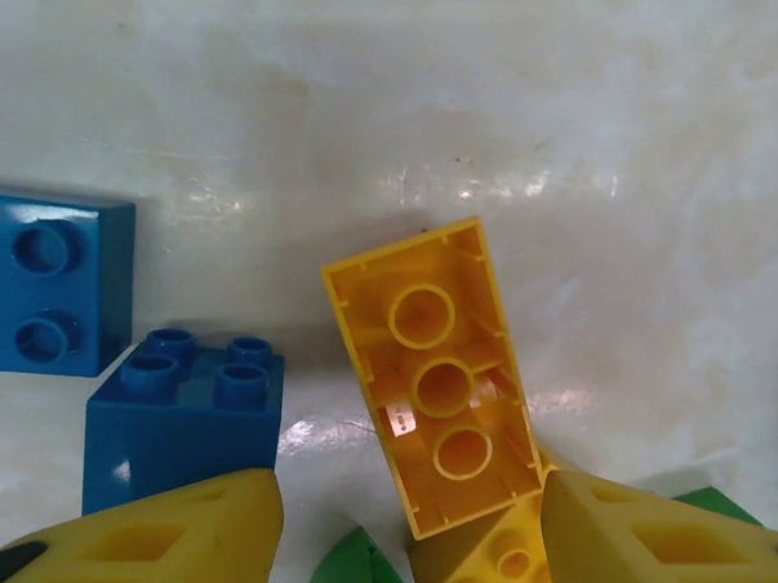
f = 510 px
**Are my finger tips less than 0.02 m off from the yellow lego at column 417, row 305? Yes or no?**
no

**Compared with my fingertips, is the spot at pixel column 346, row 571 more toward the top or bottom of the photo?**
bottom

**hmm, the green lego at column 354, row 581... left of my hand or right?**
left

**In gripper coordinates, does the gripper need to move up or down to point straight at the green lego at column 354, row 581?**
down

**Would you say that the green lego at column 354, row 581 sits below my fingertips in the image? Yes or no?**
yes

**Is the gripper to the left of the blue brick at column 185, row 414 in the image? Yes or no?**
no

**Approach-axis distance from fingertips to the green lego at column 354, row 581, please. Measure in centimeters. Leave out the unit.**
1.1

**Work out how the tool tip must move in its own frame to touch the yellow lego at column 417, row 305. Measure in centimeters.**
0.2 right; 2.8 up; 2.3 forward

